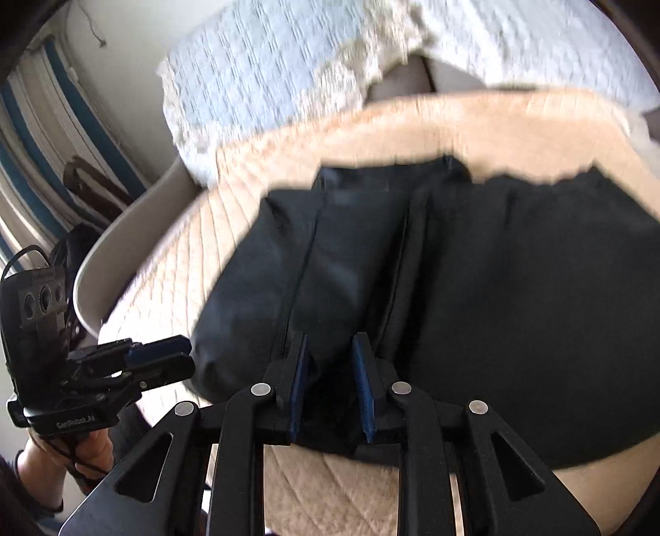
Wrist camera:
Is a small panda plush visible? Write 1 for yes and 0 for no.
0

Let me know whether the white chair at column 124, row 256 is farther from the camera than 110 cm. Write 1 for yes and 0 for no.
0

